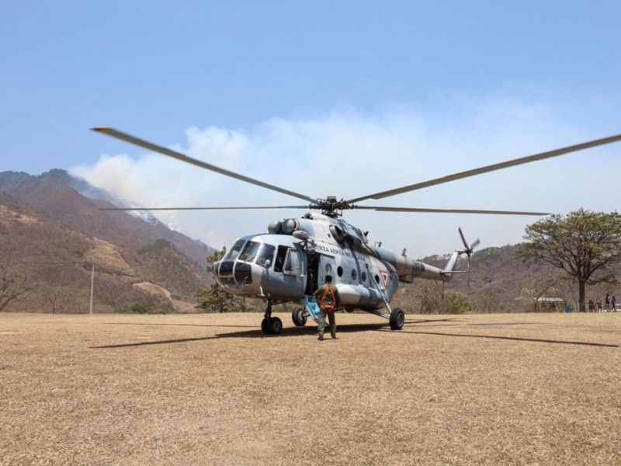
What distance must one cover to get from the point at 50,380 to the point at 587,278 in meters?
42.9

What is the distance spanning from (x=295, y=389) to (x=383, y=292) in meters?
11.1

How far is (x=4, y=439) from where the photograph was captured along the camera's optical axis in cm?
419

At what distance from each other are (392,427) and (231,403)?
1.84m

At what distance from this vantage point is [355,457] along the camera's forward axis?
3.92 meters

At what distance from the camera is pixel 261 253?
12.7 meters

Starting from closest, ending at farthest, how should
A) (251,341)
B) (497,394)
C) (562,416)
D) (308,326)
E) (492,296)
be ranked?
(562,416)
(497,394)
(251,341)
(308,326)
(492,296)

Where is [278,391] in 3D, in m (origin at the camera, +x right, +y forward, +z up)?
(-0.40, 6.09, -1.95)

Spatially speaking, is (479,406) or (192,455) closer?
(192,455)

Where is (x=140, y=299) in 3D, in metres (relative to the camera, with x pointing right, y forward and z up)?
(-25.39, 73.69, -9.89)

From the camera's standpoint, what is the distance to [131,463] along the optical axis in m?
3.73

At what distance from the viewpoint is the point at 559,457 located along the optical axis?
3930 millimetres

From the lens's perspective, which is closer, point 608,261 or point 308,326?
point 308,326

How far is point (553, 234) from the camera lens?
42062mm

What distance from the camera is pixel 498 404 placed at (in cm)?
552

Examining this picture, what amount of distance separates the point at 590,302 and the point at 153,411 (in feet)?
160

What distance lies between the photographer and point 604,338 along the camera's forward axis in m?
12.4

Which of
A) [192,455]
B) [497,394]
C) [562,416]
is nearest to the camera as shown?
[192,455]

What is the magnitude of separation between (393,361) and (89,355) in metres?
5.36

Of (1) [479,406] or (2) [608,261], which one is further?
(2) [608,261]

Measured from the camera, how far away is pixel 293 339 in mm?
12234

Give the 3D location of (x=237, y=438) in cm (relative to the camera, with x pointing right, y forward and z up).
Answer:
(-64, 433, -180)

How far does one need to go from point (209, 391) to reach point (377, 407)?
6.79 feet
